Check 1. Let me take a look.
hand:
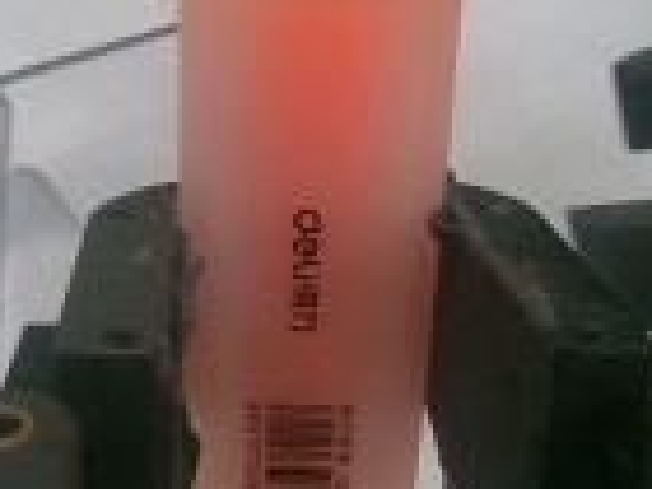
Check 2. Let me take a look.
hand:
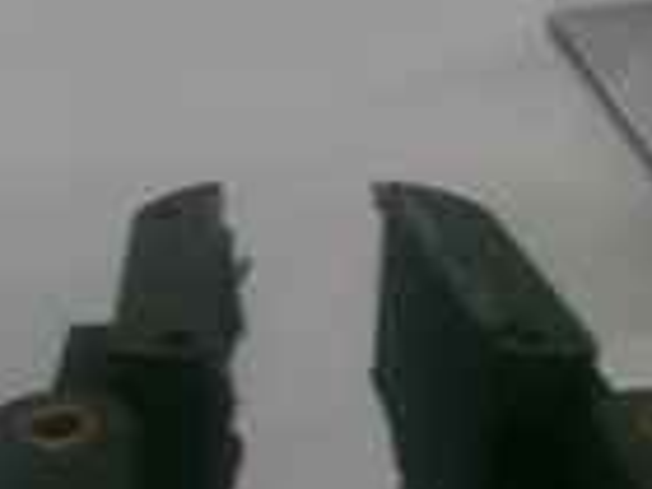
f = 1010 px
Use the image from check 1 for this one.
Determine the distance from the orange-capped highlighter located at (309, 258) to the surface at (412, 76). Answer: Roughly 1.8cm
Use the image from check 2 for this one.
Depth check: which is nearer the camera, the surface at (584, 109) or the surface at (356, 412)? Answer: The surface at (356, 412)
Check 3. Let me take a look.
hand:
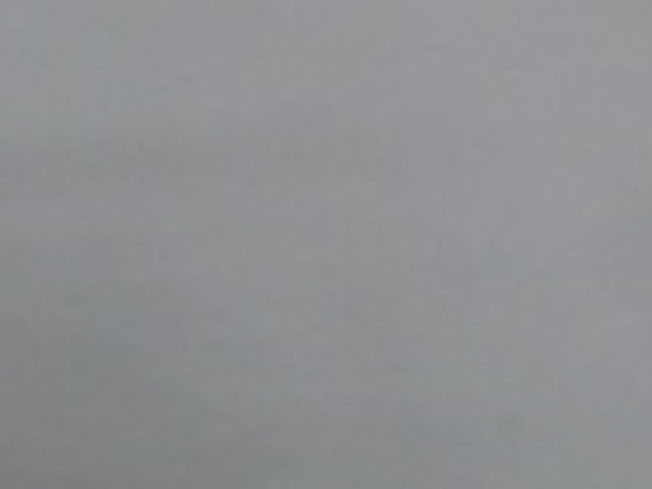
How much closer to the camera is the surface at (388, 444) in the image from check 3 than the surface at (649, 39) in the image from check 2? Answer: 5.5cm
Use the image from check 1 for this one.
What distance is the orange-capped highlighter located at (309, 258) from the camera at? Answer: Roughly 9.1cm
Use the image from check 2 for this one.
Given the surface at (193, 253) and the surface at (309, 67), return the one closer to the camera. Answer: The surface at (193, 253)
